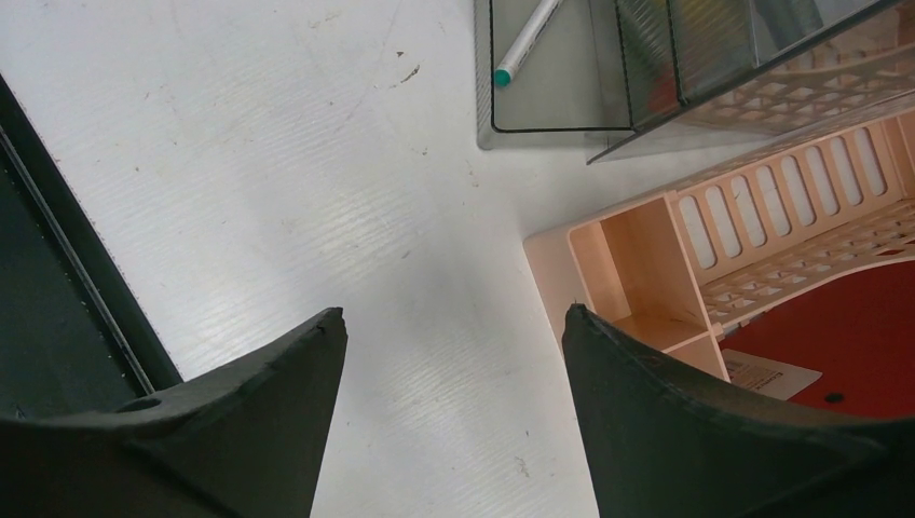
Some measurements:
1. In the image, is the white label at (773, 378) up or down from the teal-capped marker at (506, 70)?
Down
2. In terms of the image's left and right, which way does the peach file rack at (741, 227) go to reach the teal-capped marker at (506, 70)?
Left
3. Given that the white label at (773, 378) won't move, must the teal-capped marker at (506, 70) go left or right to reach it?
Right
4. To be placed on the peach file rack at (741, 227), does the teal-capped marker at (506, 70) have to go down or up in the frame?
Down
